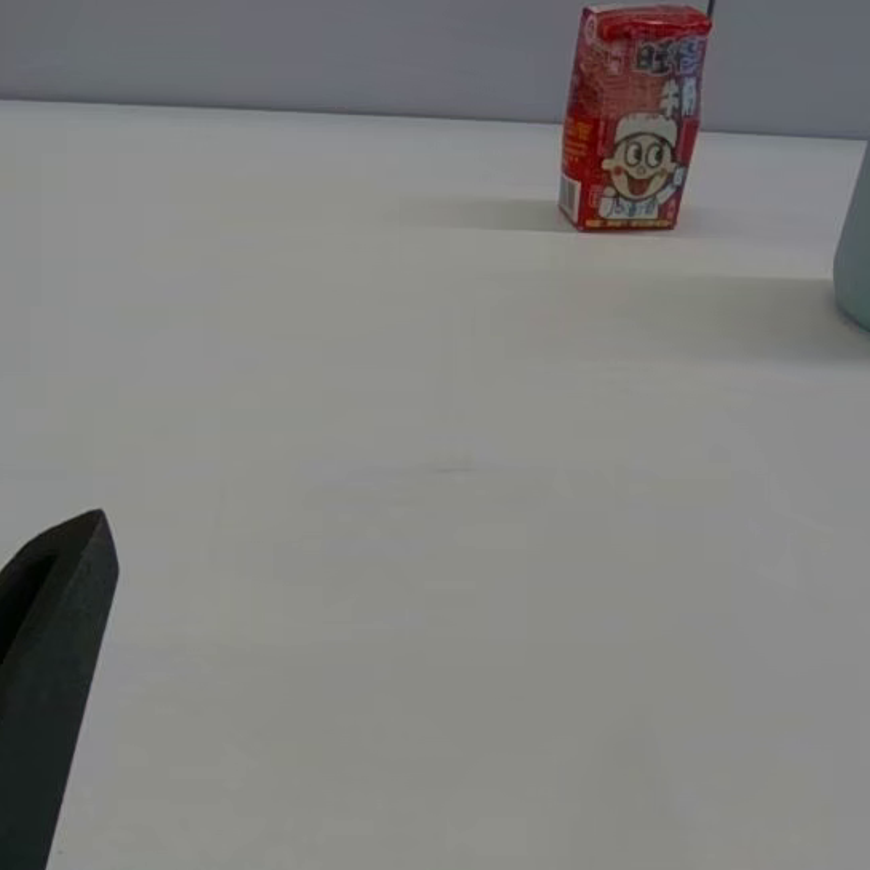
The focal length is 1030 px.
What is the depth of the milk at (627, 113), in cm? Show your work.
Actual size ~ 5.8 cm
Edge pixels: (568, 106), (699, 123)
Size in the image = sqrt((699 - 568)**2 + (123 - 106)**2) = 132 px
Distance from the camera = focal length * actual size / size in the image = 1030 * 5.8 / 132 = 45.3 cm
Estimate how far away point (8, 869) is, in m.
0.086
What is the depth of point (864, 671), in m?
0.261
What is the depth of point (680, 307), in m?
0.413
